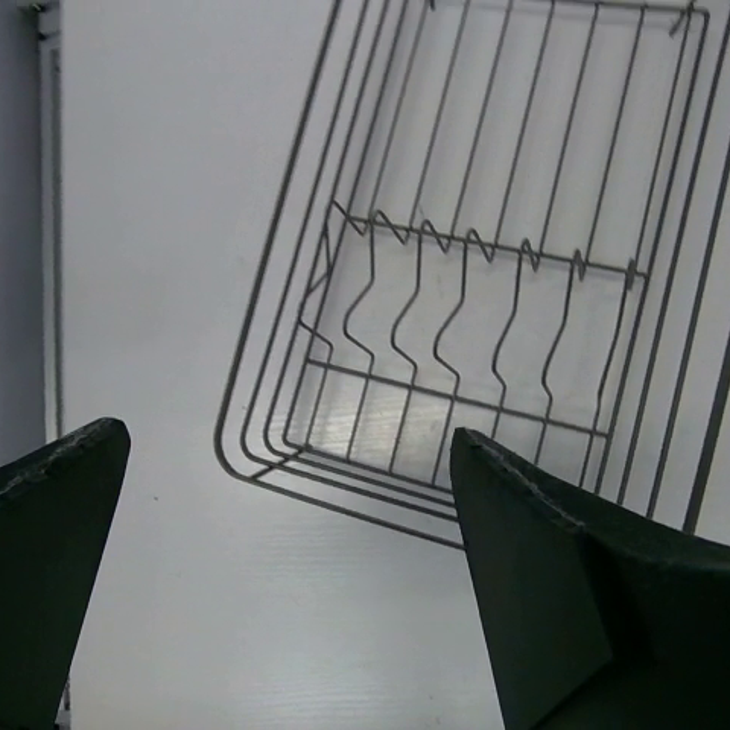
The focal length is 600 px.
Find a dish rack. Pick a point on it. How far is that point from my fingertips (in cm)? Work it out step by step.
Where the fingertips would meet: at (284, 437), depth ≈ 14.9 cm
Dish rack: at (476, 244), depth ≈ 41.8 cm
Ahead = object depth - fingertip depth = 41.8 - 14.9 = 26.9 cm
Right of the fingertips ≈ 12.4 cm
Down from the fingertips ≈ -10.5 cm
Total distance = sqrt(ahead^2 + right^2 + down^2) = sqrt(26.9^2 + 12.4^2 + (-10.5)^2) = 31.4 cm
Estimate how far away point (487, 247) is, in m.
0.425
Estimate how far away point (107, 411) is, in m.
0.473
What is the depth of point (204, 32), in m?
0.497
